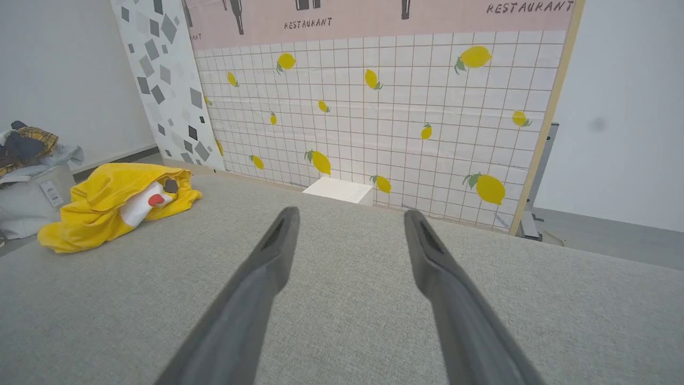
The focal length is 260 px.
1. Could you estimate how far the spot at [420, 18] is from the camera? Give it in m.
Around 0.663 meters
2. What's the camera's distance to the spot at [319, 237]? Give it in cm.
Around 32.9 centimeters
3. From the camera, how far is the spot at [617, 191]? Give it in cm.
Around 76.2 centimeters
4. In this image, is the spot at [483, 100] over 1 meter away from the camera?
No
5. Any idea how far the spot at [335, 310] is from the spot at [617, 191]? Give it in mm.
Around 1001 millimeters
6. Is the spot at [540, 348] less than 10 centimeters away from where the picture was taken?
No
